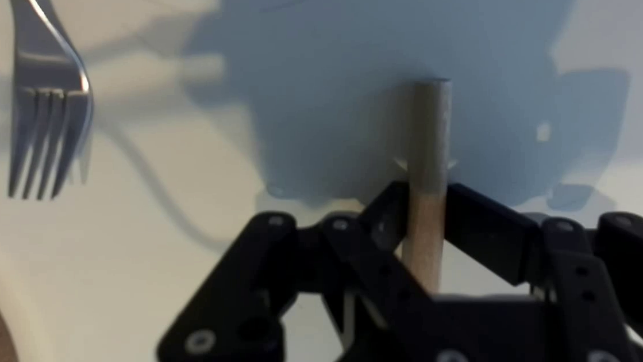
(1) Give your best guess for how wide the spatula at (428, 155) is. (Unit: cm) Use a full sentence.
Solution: The width across the spatula at (428, 155) works out to 1.3 cm.
